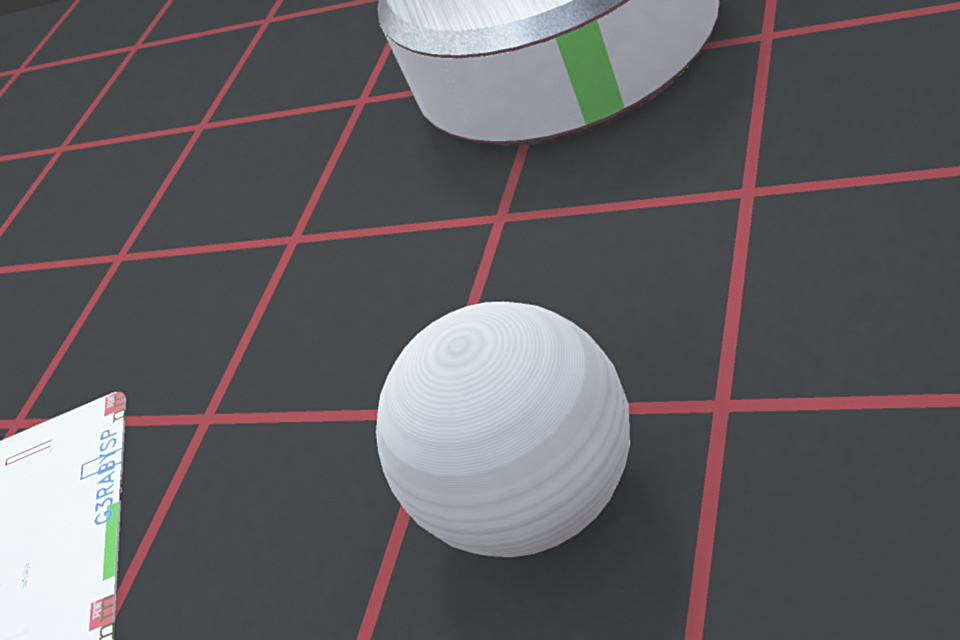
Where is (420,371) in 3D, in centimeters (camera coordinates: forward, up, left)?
(17.4, -0.8, 0.9)

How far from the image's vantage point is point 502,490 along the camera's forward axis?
167mm

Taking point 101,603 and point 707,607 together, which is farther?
point 101,603

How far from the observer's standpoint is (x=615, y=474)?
0.178m

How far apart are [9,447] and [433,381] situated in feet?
0.473

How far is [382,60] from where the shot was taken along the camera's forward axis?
0.334 m

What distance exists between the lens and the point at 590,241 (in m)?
0.245

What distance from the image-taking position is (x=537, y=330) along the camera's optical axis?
0.175 metres

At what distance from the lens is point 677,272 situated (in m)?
0.229

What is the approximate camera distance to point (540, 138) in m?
0.270

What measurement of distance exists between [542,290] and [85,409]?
0.115m

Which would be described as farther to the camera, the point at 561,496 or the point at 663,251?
the point at 663,251

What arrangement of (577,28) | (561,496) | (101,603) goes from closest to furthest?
(561,496)
(101,603)
(577,28)

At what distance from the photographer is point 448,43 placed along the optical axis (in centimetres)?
26.0

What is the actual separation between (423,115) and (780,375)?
0.142 meters

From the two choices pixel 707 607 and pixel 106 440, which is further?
pixel 106 440

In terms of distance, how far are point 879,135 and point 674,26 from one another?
56 mm

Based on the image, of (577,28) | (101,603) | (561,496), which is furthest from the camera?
(577,28)

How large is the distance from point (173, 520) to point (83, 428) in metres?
0.045

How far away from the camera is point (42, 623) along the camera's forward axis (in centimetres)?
22.2

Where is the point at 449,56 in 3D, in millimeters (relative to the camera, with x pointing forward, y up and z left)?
(260, 62, 7)

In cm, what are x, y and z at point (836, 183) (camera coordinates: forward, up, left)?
(23.0, 2.9, -7.5)

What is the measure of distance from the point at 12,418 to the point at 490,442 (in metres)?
0.161
